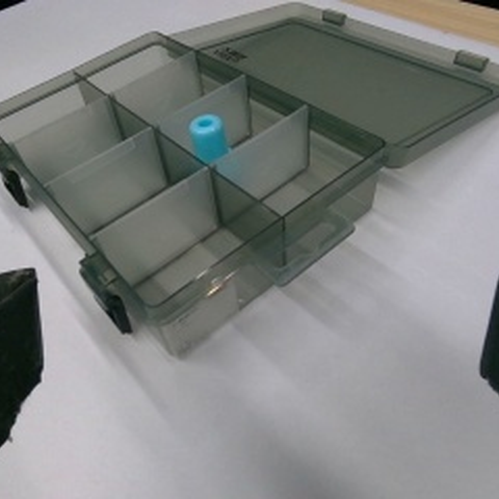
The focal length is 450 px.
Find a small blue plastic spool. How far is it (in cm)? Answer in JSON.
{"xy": [204, 127], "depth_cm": 23.2}
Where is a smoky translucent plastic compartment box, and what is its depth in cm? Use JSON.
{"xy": [196, 233], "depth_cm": 22.6}
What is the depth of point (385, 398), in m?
0.169
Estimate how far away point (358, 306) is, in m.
0.196
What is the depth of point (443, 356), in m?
0.176
